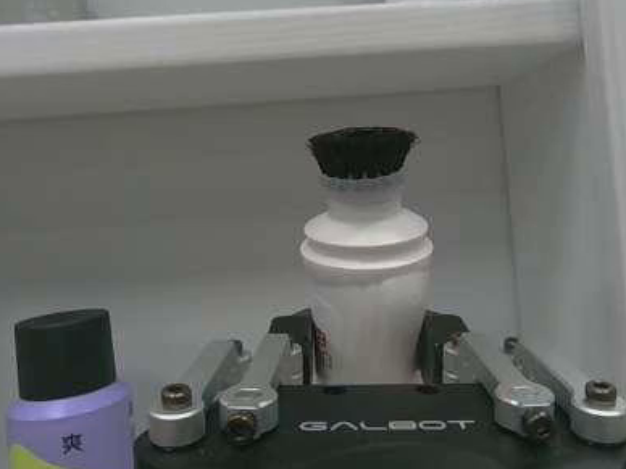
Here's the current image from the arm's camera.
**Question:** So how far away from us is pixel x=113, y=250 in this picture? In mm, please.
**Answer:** About 303 millimetres

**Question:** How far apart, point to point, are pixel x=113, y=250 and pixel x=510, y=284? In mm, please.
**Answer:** About 192 millimetres

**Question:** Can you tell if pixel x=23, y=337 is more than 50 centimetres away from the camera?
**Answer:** No

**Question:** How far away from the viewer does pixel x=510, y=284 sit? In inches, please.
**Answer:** About 12.2 inches

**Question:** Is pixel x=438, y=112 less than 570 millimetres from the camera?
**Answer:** Yes

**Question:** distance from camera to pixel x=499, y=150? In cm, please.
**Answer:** About 30.6 centimetres

